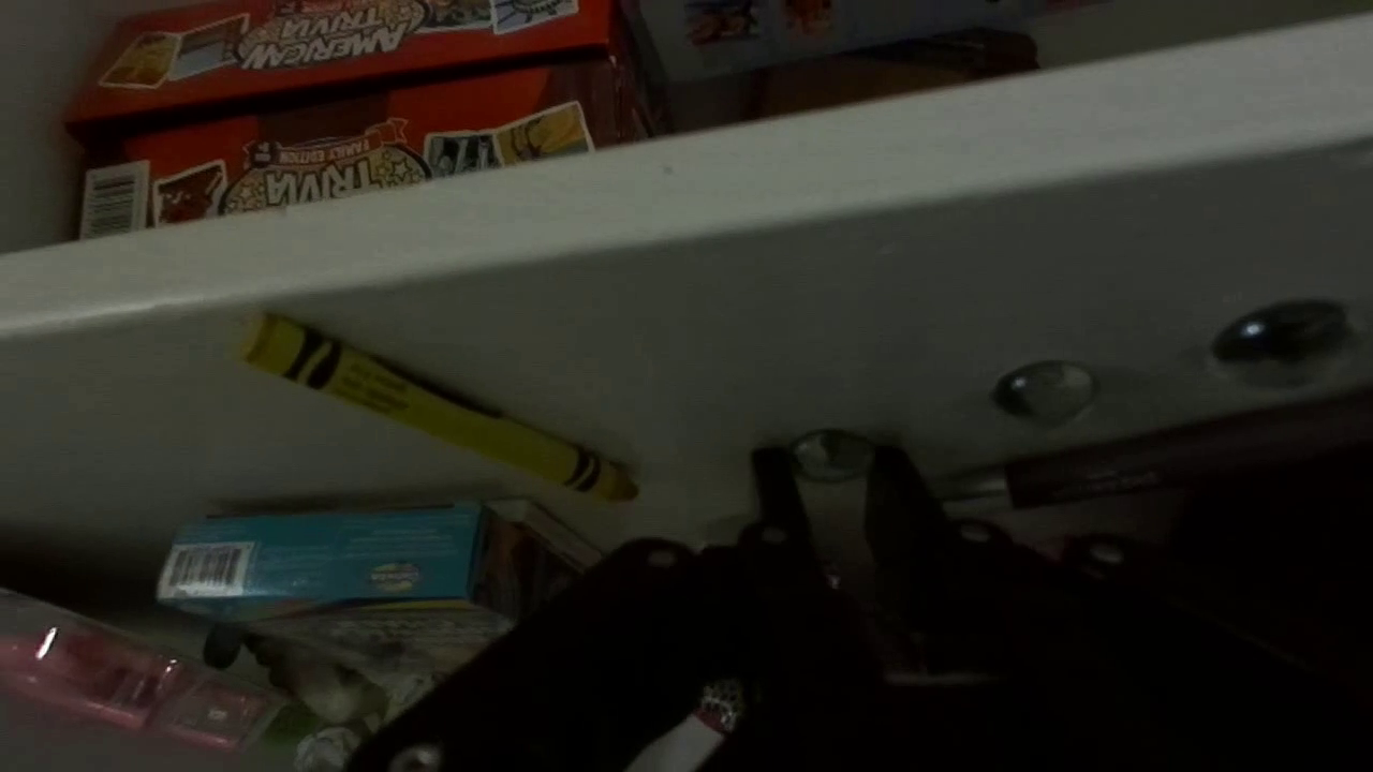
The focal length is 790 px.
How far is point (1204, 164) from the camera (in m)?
0.097
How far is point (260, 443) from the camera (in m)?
0.173
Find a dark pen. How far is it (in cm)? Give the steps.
Position in the image: (1170, 456)
Opposite edges: (1152, 434), (1163, 487)
Size in the image = √((1163 − 1152)² + (487 − 434)²) = 54 px
Actual size ≈ 1.1 cm
Distance = focal length × actual size ÷ size in the image = 790 × 1.1 ÷ 54 = 16.1 cm
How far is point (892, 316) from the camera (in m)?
0.126
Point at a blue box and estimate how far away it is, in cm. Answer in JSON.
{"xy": [323, 558], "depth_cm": 18.7}
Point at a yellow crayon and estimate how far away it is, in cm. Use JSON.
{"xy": [441, 413], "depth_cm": 14.9}
